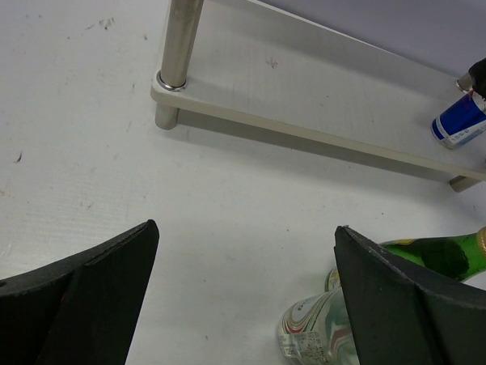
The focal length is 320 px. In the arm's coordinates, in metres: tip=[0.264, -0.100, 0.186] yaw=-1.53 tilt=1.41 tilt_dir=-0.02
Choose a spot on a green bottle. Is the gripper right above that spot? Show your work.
Green bottle: at (457, 256)
Where the gripper would land: (180, 299)
Offset right in the picture ≈ 0.169 m
Offset up in the picture ≈ 0.015 m
Picture right, in the arm's axes = (cos(yaw), sin(yaw)) = (cos(-1.53), sin(-1.53)) = (0.041, -0.999)
Picture up, in the arm's axes = (-sin(yaw), cos(yaw)) = (0.999, 0.041)
Move = offset right × picture right + offset up × picture up = 0.169 × (0.041, -0.999) + 0.015 × (0.999, 0.041) = (0.022, -0.168) m
Goal = tip + move = (0.264, -0.100) + (0.022, -0.168) = (0.286, -0.268) m
Length of the move = √(0.022² + (-0.168)²) = 0.169 m
Lined up (within 0.02 m)? 0.169 ≥ 0.02, so no
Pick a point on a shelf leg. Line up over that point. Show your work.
Shelf leg: at (186, 9)
Where the gripper would land: (180, 299)
Offset right in the picture ≈ -0.048 m
Offset up in the picture ≈ 0.183 m
Picture right, in the arm's axes = (cos(yaw), sin(yaw)) = (cos(-1.53), sin(-1.53)) = (0.041, -0.999)
Picture up, in the arm's axes = (-sin(yaw), cos(yaw)) = (0.999, 0.041)
Move = offset right × picture right + offset up × picture up = -0.048 × (0.041, -0.999) + 0.183 × (0.999, 0.041) = (0.181, 0.055) m
Goal = tip + move = (0.264, -0.100) + (0.181, 0.055) = (0.445, -0.045) m
Length of the move = √(0.181² + 0.055²) = 0.189 m
Lined up before moving (within 0.02 m)? 0.189 ≥ 0.02, so no
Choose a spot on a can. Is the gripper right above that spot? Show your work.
Can: at (471, 115)
Where the gripper would land: (180, 299)
Offset right in the picture ≈ 0.305 m
Offset up in the picture ≈ 0.222 m
Picture right, in the arm's axes = (cos(yaw), sin(yaw)) = (cos(-1.53), sin(-1.53)) = (0.041, -0.999)
Picture up, in the arm's axes = (-sin(yaw), cos(yaw)) = (0.999, 0.041)
Move = offset right × picture right + offset up × picture up = 0.305 × (0.041, -0.999) + 0.222 × (0.999, 0.041) = (0.234, -0.296) m
Goal = tip + move = (0.264, -0.100) + (0.234, -0.296) = (0.498, -0.396) m
Length of the move = √(0.234² + (-0.296)²) = 0.377 m
Lined up (within 0.02 m)? 0.377 ≥ 0.02, so no
